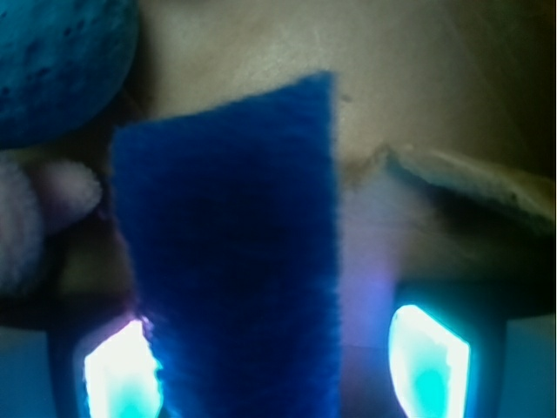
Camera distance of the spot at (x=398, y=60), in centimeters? Approximately 5.5 centimeters.
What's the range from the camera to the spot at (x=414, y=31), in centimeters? Around 5.4 centimeters.
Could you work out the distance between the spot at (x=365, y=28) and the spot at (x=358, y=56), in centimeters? Close to 0.6 centimeters.
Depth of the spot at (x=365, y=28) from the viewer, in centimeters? It's roughly 5.4 centimeters from the lens.
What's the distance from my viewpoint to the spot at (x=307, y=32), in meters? Looks like 0.055 meters.
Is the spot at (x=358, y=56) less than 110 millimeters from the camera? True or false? True.
